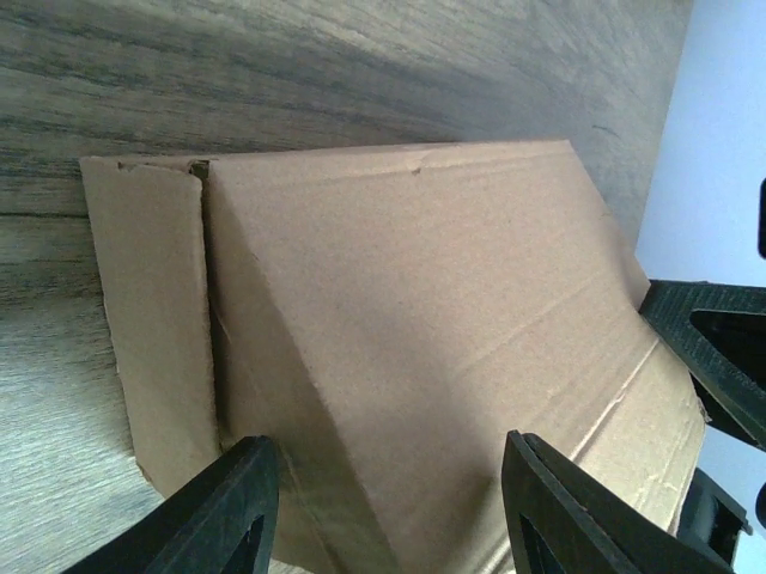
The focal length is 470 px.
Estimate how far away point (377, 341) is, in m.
0.09
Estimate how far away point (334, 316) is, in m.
0.09
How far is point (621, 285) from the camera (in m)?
0.18
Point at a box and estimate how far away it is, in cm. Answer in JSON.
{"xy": [381, 310], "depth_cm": 9.6}
